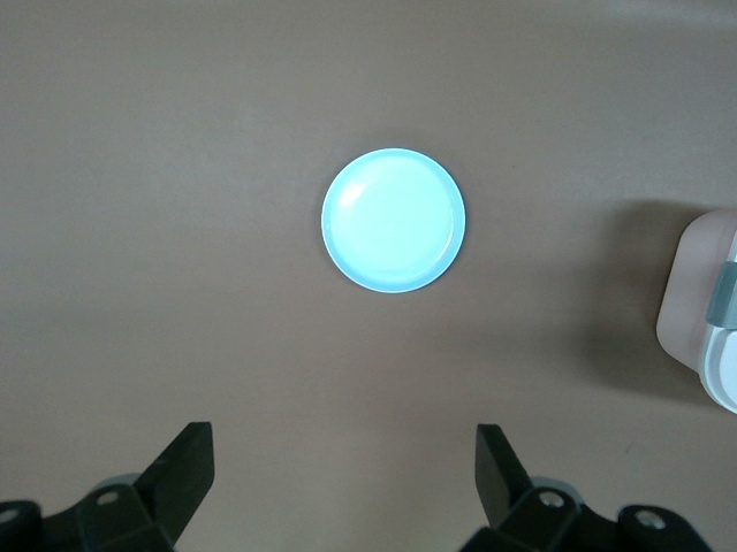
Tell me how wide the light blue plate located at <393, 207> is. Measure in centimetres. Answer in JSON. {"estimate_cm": 18.5}
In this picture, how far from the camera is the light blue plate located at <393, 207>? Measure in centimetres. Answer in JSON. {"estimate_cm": 58.4}
